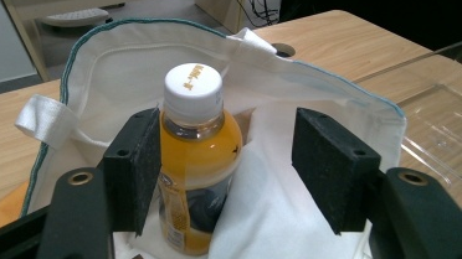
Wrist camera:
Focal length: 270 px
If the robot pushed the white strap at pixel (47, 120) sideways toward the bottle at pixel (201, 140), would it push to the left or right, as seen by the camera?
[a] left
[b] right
b
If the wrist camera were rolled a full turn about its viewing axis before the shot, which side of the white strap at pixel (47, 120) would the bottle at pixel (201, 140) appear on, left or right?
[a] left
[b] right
b
